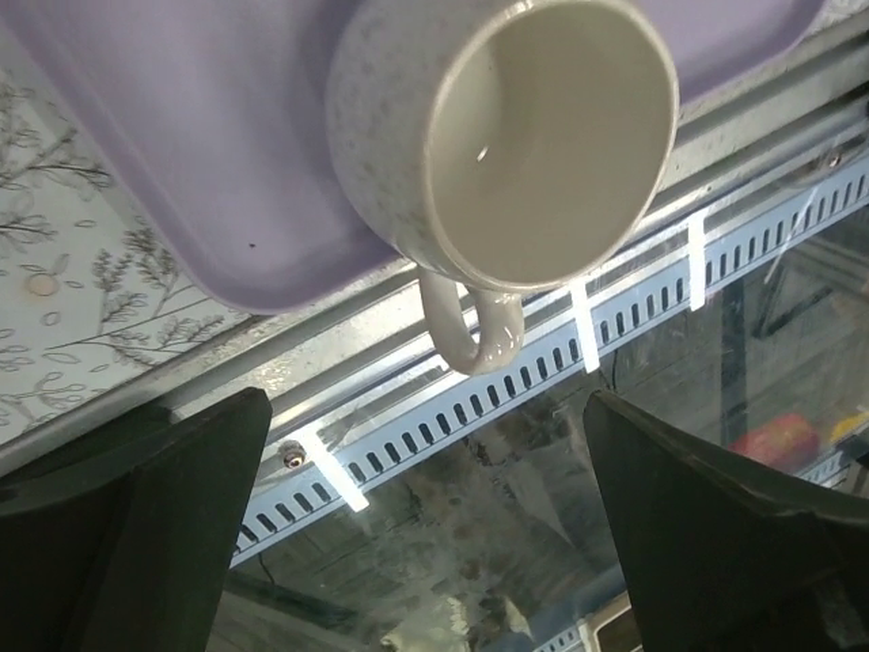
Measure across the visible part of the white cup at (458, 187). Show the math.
Real size ≈ 9.2 cm
Edges: (344, 187), (655, 187)
Size in the image = 655 - 344 = 311 px
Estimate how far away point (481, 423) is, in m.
0.31
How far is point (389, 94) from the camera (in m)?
0.13
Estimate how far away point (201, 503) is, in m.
0.11
